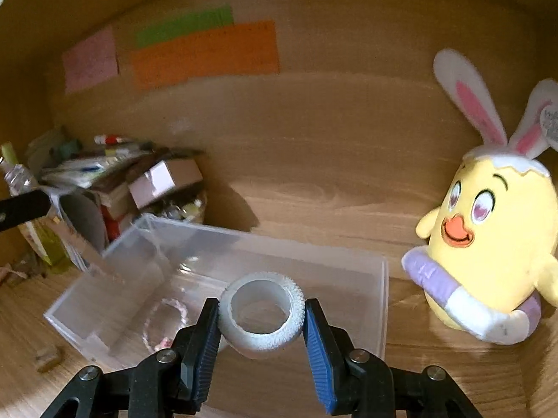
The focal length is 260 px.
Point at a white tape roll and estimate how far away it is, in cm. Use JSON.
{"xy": [256, 286], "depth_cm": 12.2}
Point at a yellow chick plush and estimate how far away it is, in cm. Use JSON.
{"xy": [482, 285], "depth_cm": 14.8}
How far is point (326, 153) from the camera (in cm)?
28.8
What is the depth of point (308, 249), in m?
0.222
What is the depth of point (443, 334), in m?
0.209
